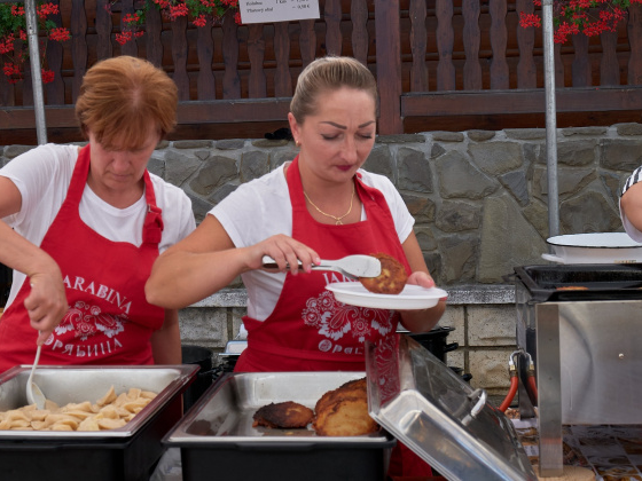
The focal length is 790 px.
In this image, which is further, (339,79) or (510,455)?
(339,79)

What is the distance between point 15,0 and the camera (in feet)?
13.9

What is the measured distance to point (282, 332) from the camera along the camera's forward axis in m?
2.11

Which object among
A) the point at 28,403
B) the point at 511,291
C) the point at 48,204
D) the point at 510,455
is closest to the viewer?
the point at 510,455

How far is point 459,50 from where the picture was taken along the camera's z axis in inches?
218

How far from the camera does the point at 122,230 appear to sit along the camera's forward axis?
2216 millimetres

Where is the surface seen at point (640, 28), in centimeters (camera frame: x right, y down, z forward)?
(214, -143, 533)

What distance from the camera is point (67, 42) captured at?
18.7 feet

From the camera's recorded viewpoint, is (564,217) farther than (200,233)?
Yes

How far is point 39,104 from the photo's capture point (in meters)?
4.12

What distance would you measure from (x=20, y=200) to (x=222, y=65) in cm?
368

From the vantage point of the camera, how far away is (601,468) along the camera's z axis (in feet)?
5.69

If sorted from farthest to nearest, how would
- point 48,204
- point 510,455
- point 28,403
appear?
point 48,204 → point 28,403 → point 510,455

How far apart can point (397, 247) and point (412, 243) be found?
0.10m

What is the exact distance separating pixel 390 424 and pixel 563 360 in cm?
44

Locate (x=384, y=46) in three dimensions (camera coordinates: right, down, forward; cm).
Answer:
(43, -131, 535)

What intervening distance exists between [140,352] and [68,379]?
39 centimetres

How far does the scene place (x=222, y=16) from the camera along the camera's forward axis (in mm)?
5504

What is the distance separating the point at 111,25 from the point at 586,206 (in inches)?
140

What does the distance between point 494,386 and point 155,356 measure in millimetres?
3234

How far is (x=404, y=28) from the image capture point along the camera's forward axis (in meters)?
5.58

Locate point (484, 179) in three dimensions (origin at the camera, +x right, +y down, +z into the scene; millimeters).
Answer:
(1119, -420, 5436)

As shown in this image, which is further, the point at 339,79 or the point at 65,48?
the point at 65,48
